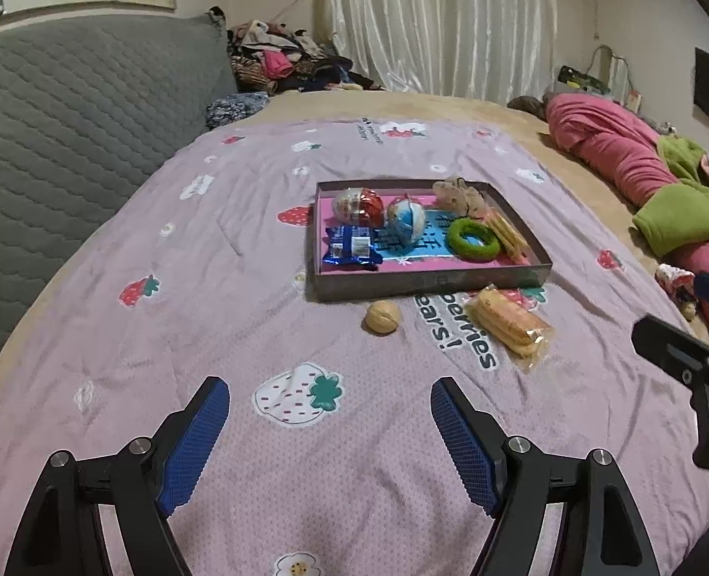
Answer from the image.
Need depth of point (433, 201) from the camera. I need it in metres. 0.506
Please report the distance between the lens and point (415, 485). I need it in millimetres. 193
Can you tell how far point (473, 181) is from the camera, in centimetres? 50.5
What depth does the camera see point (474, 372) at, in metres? 0.269
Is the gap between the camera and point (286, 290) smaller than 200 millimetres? no
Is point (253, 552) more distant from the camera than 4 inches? yes
